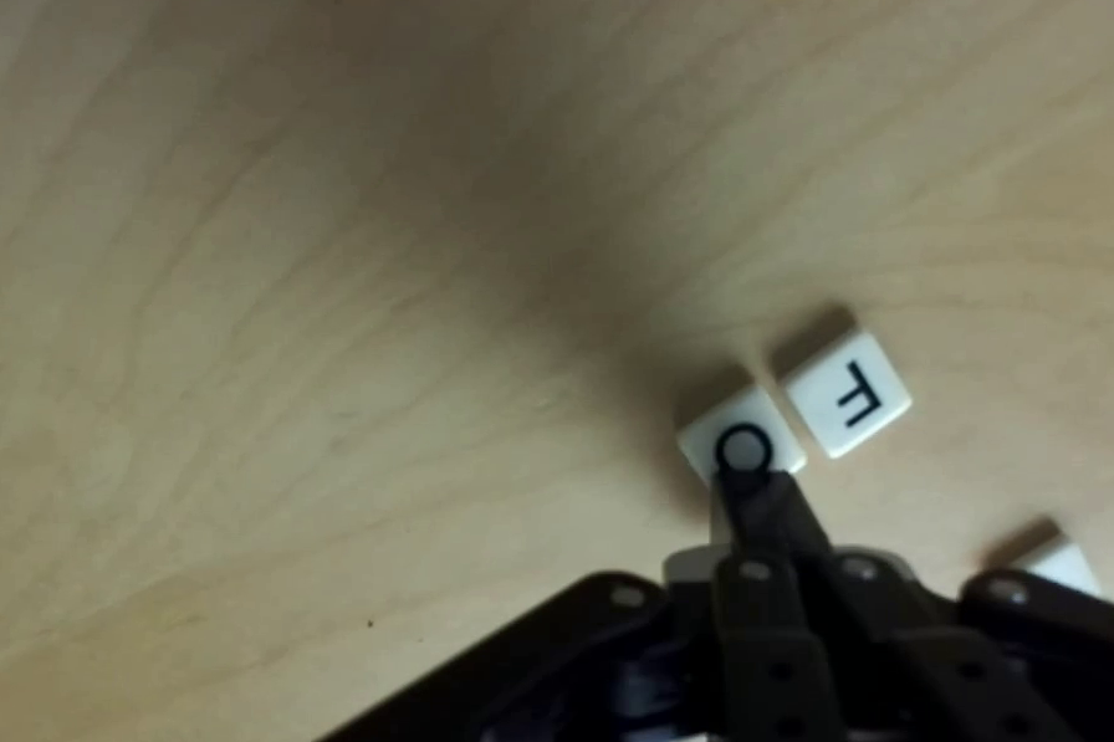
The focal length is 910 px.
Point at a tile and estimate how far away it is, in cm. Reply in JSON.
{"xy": [846, 387], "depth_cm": 16.6}
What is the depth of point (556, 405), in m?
0.165
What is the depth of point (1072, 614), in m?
0.115
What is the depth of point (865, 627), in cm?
11.4
